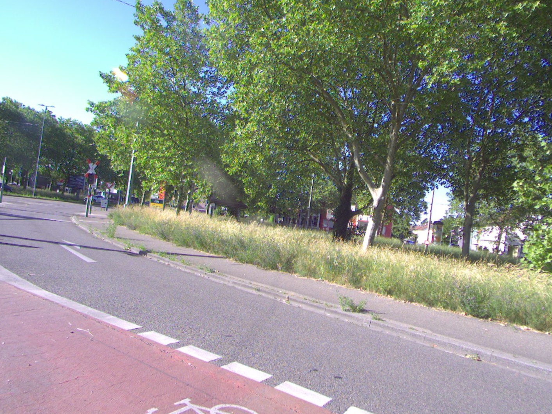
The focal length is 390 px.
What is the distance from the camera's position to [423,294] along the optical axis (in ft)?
27.8

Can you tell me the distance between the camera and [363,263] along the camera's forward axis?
10.8m

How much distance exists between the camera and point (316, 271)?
431 inches

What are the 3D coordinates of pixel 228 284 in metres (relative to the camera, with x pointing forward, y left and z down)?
(9.50, 1.15, 1.83)

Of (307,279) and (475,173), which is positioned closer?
(307,279)

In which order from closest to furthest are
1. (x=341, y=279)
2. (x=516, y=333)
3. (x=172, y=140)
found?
(x=516, y=333) < (x=341, y=279) < (x=172, y=140)

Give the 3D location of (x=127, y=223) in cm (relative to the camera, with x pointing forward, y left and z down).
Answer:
(2108, 783, 87)

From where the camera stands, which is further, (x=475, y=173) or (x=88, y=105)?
(x=475, y=173)

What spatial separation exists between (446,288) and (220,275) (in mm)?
5545

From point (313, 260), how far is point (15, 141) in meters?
78.9

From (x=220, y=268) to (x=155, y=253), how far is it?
9.60 ft

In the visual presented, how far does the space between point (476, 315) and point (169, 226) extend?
14029 millimetres

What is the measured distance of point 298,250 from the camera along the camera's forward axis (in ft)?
39.8

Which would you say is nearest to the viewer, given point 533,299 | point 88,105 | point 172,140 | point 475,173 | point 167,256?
point 533,299

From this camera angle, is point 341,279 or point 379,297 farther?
point 341,279

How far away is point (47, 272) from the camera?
8.06m

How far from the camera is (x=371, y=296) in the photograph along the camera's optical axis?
29.4 ft

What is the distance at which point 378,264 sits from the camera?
29.9 ft

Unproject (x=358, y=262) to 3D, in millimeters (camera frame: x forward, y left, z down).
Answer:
(10755, -2346, 1522)

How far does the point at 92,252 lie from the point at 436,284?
9852 mm

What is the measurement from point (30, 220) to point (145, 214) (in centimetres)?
568

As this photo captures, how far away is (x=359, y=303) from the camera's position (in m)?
8.03

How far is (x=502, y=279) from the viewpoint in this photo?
868cm
